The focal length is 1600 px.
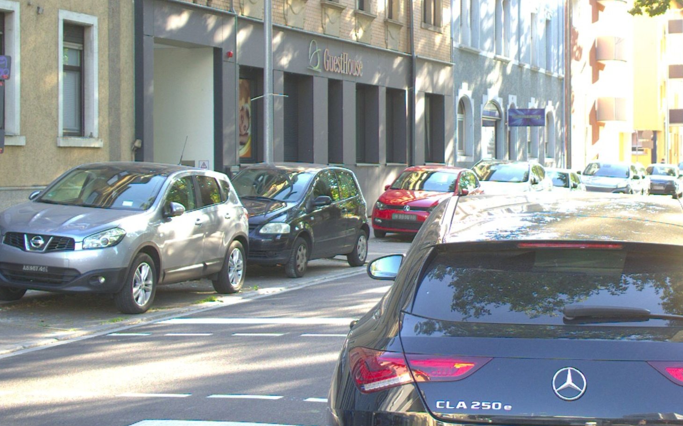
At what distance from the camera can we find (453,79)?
45.8m

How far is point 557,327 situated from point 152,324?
11.8m

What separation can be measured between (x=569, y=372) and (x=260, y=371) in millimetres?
7512

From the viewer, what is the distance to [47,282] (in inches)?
670

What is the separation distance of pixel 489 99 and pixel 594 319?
4594 cm

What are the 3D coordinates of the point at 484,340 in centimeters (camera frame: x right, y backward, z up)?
(46, -520, -41)

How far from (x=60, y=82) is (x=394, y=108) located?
17098mm

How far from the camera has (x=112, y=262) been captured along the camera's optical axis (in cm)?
1681

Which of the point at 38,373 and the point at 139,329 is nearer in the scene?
the point at 38,373

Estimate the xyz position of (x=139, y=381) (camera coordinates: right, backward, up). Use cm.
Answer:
(-150, -1197, -125)

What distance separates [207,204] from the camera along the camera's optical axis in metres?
18.8

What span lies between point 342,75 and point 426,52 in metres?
7.03

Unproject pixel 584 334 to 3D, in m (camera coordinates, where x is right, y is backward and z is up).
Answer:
(0.79, -5.21, -0.39)

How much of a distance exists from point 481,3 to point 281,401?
40.2 metres

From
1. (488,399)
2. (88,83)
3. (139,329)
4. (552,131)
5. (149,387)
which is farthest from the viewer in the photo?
(552,131)

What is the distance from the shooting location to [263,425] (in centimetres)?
971

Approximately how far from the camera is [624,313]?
5.21 metres

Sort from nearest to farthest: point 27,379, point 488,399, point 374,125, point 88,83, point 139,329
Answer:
point 488,399
point 27,379
point 139,329
point 88,83
point 374,125

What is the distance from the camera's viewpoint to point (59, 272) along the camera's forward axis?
17.0m

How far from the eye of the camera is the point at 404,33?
41763 mm

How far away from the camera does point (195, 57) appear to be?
30.9m

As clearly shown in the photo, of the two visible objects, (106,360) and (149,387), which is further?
(106,360)

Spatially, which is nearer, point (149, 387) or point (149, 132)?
point (149, 387)
